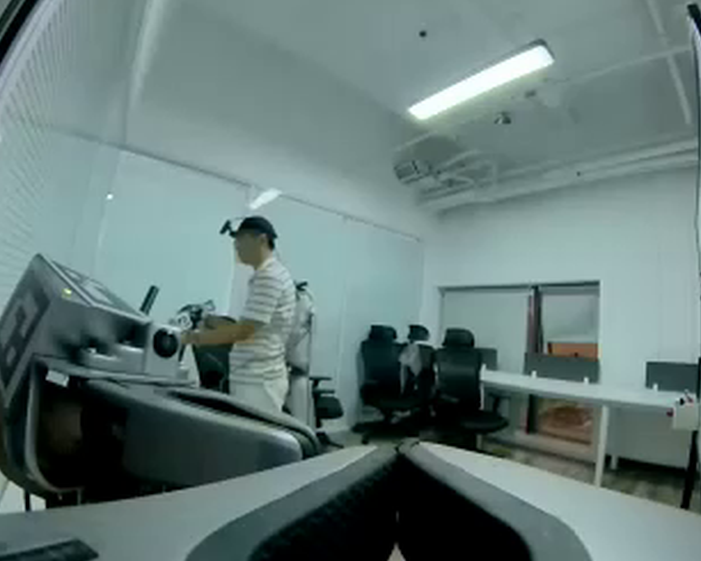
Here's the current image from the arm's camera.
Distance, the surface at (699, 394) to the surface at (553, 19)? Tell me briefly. Around 8.8 feet.
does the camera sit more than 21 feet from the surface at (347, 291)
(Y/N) N
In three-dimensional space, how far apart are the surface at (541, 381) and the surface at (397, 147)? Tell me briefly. approx 8.7 feet
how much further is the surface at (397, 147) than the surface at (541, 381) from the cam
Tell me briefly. Looks like 1.5 feet.
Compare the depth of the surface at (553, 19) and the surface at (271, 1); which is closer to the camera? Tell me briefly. Should be the surface at (553, 19).
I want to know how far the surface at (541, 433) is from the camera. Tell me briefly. It's about 10.4 feet away.
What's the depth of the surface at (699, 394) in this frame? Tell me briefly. Depth: 2.9 feet.
